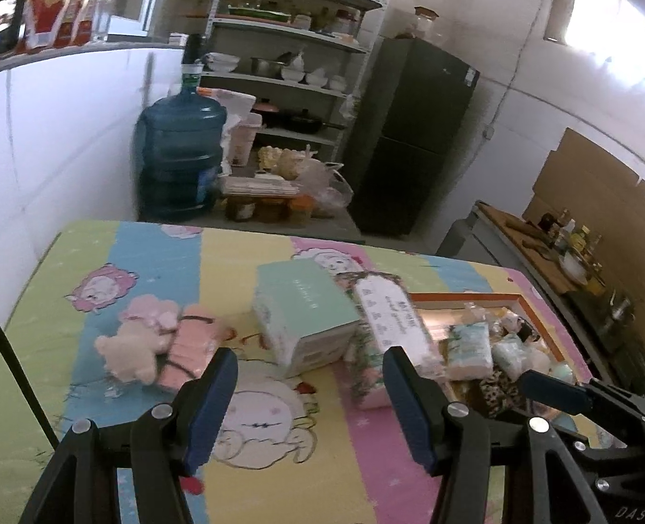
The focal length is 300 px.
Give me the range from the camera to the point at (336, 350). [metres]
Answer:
0.266
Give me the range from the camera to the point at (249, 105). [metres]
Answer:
1.069
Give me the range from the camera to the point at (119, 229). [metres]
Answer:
0.345
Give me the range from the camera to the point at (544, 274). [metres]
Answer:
0.861
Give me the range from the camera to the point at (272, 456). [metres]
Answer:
0.195
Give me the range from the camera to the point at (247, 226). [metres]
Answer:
0.937
